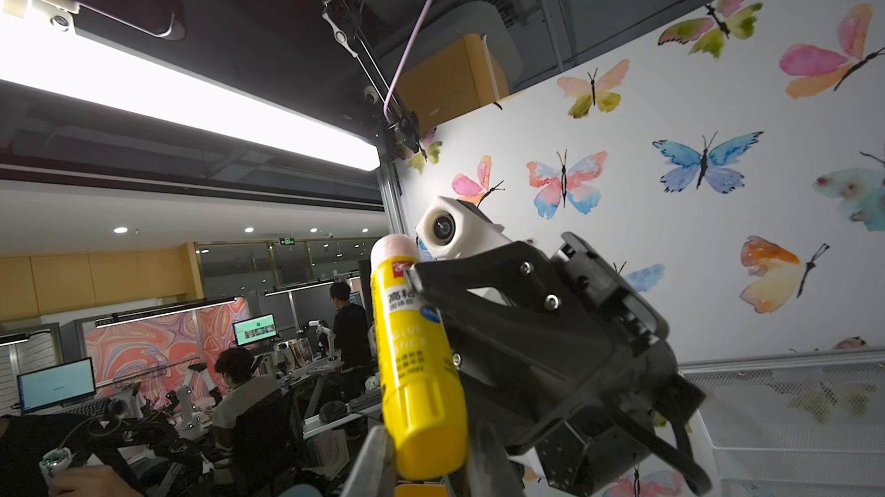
Q: What is the depth value of the glue stick at [424, 400]?
a. 6 cm
b. 9 cm
c. 4 cm
A: b.
Q: Does the hand's line of travel pass the glue stick at [424, 400] at a distance of 4 cm or less?
a. No
b. Yes
A: b.
